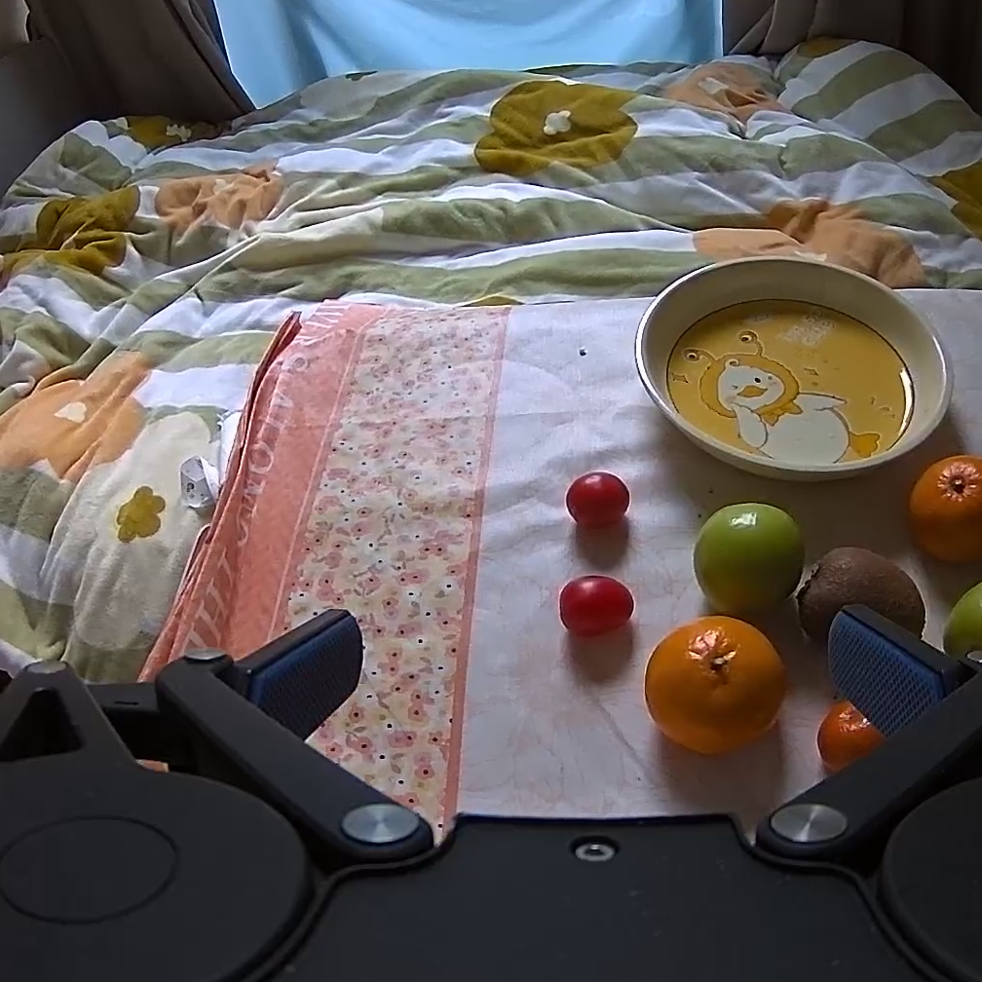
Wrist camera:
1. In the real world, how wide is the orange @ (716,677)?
6.1 centimetres
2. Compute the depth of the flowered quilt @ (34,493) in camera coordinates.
66.8 centimetres
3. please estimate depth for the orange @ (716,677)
29.1 centimetres
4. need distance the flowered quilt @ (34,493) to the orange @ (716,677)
80.5 centimetres
